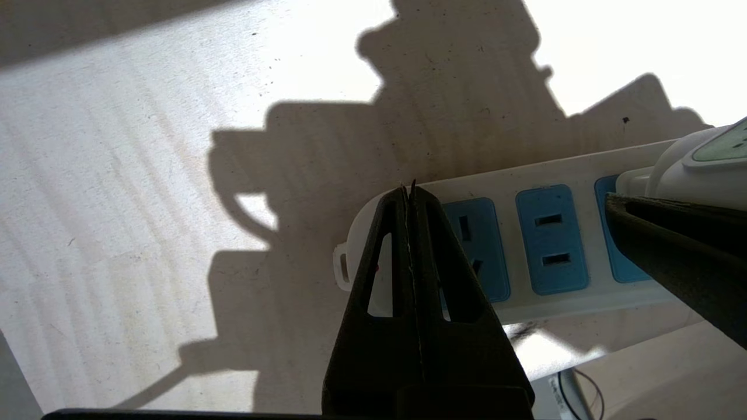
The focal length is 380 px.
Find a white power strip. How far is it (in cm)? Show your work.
Pixel: (576, 171)
Opposite edges: (546, 161), (573, 313)
Size in the image = sqrt((573 - 546)**2 + (313 - 161)**2) = 154 px
True size ~ 5.3 cm
Distance = focal length * true size / size in the image = 380 * 5.3 / 154 = 13.1 cm
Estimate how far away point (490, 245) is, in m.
0.133
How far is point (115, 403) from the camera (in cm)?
16.5
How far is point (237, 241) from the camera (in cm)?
15.7
